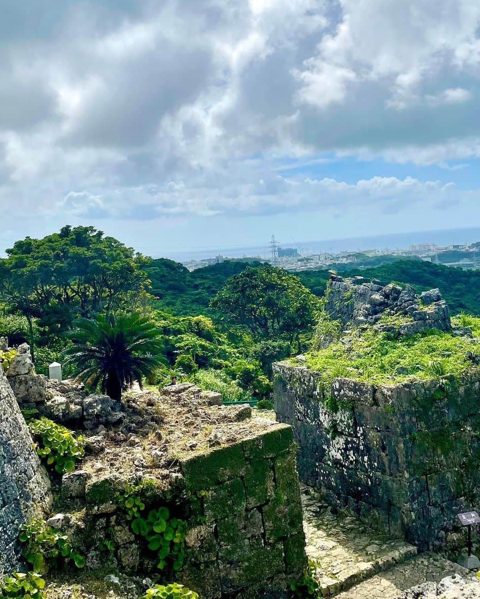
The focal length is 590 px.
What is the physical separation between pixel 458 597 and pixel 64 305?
91.4 feet

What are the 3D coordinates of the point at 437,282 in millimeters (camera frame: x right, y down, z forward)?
(16900, -1408, 50682)

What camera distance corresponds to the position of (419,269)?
54223 millimetres

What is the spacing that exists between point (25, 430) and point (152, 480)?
5.45 ft

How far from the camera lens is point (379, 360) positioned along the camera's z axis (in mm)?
11078

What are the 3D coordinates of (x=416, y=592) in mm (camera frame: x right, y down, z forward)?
(1823, 3036, 6069)

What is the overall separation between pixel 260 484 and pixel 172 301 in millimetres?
35990

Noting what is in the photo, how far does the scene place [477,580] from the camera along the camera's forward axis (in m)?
5.88

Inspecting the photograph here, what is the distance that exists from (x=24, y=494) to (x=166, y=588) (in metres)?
1.88

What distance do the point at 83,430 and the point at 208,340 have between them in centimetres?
2364

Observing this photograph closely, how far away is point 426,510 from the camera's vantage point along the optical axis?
9968 mm

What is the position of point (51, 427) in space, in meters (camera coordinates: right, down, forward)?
(-2.46, 1.68, 7.61)

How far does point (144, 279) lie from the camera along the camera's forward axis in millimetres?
35226

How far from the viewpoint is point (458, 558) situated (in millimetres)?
9920

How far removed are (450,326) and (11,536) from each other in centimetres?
940

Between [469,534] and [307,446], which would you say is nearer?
[469,534]

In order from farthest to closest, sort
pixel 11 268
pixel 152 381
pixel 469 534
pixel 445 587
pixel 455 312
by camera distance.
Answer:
pixel 455 312 > pixel 11 268 > pixel 152 381 > pixel 469 534 > pixel 445 587

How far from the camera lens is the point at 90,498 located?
6767mm

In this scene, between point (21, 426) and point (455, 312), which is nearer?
point (21, 426)

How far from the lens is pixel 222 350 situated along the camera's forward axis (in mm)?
29923

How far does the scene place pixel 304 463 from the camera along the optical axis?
1217 cm

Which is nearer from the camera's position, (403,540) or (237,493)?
(237,493)

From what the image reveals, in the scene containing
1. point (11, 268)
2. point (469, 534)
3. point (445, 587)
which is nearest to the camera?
point (445, 587)
